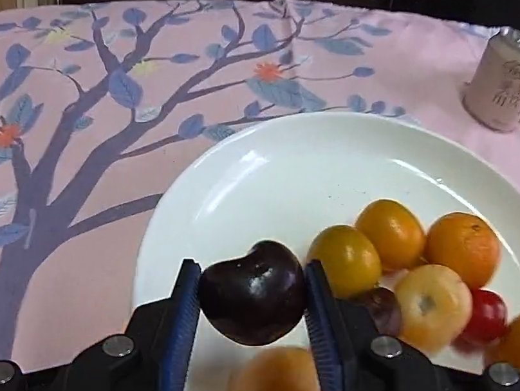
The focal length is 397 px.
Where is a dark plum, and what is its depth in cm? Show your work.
Pixel: (252, 293)
Endpoints: (208, 320), (304, 273)
Apparent size = sqrt((304 - 208)**2 + (320 - 273)**2) = 107 px
True size ~ 3.1 cm
Distance from the camera = focal length * true size / apparent size = 397 * 3.1 / 107 = 11.5 cm
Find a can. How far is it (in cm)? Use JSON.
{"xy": [502, 79], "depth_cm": 30.6}
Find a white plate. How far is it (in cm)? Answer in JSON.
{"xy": [293, 163], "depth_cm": 24.7}
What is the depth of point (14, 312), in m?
0.17
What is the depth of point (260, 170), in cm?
23.6
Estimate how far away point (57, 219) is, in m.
0.22
